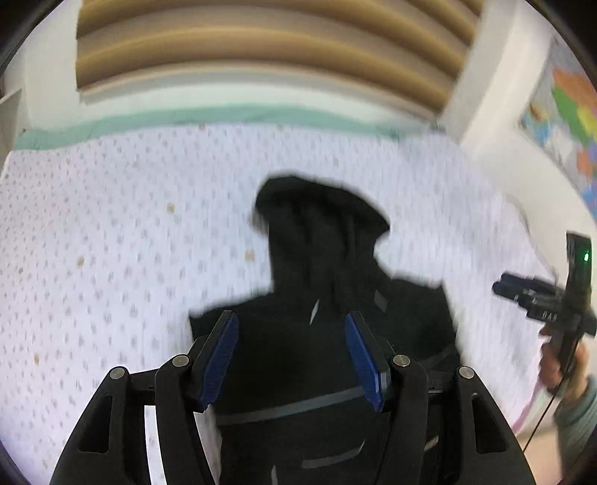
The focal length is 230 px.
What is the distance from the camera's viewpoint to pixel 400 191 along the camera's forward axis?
58.7 centimetres

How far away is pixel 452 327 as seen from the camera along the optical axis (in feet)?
1.164

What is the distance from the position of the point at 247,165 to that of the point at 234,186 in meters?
0.080

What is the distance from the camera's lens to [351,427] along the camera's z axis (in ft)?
0.763

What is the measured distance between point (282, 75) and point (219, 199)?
45.7 centimetres

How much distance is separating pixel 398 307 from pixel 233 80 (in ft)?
2.366

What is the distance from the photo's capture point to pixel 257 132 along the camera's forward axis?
552 millimetres

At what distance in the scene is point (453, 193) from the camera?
60.0 cm

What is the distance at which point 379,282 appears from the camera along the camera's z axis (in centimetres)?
38.7

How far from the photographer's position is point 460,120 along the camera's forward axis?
25.42 inches

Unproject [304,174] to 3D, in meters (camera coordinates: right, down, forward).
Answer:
(0.024, -0.189, 0.536)

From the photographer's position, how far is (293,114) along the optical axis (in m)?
0.623

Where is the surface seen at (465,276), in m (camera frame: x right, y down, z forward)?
(0.445, 0.061, 0.476)

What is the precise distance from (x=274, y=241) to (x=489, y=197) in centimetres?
71.3

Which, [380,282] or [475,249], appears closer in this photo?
[380,282]

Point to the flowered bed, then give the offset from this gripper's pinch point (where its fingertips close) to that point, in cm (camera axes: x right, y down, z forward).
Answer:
(112, 243), offset (-32.0, -5.2, 18.4)

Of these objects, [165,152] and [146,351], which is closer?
[146,351]

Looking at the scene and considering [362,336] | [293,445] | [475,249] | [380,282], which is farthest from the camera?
[475,249]
